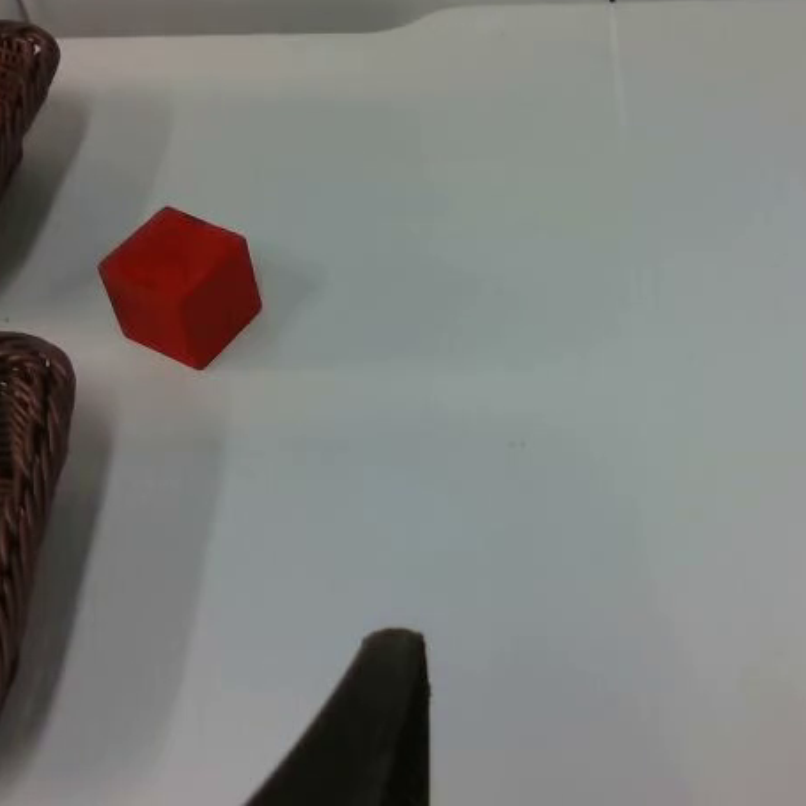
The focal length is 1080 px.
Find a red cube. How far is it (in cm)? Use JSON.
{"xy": [179, 282], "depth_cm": 49.7}
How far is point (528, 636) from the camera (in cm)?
42.7
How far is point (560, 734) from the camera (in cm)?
40.1
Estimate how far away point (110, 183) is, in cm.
62.1
